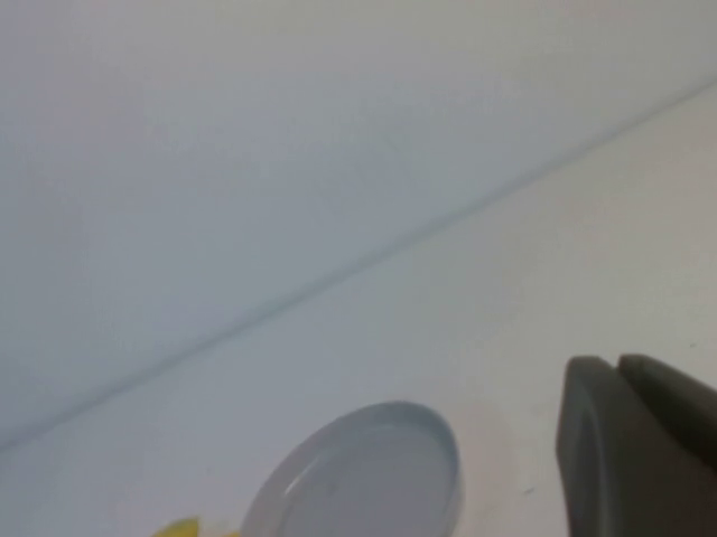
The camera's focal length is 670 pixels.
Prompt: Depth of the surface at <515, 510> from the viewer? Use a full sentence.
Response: The surface at <515, 510> is at a depth of 39.6 centimeters.

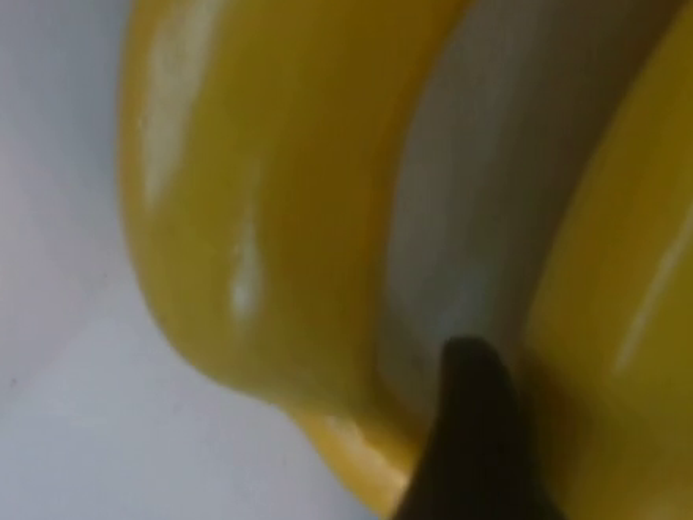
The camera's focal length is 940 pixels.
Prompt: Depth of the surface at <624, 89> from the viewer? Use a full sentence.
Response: The surface at <624, 89> is at a depth of 12.6 centimeters.

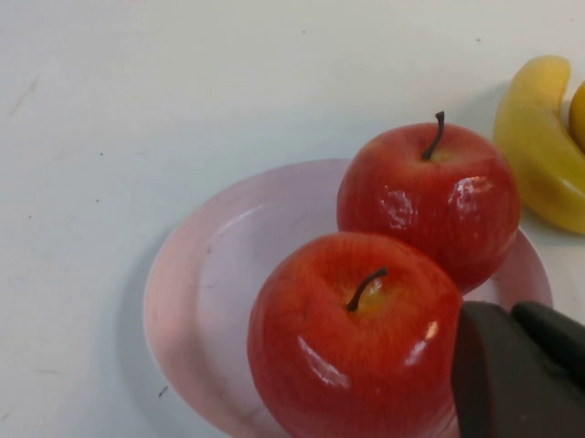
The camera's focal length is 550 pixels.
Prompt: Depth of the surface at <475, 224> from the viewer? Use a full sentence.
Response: The surface at <475, 224> is at a depth of 21.8 centimeters.

